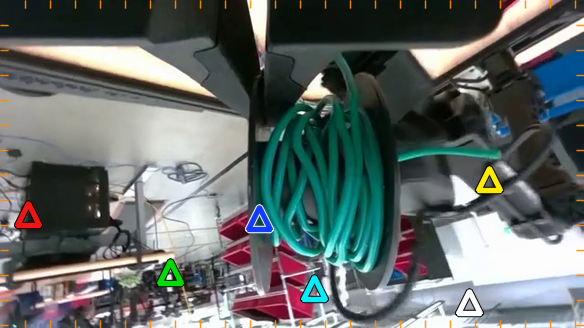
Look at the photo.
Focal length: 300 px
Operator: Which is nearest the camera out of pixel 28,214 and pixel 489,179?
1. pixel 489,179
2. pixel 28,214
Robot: 1.
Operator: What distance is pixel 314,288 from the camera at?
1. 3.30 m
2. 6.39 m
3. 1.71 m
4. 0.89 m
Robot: 1.
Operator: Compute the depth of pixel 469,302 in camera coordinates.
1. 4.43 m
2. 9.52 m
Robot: 1.
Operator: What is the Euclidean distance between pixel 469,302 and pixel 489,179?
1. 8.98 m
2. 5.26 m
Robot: 2.
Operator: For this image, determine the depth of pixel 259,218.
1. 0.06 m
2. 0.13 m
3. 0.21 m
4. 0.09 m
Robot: 4.
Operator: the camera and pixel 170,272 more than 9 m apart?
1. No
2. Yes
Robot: 1.
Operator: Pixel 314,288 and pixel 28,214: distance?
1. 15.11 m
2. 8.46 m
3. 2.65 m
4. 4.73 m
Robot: 3.
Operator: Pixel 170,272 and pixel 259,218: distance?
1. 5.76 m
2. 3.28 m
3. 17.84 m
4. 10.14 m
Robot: 1.
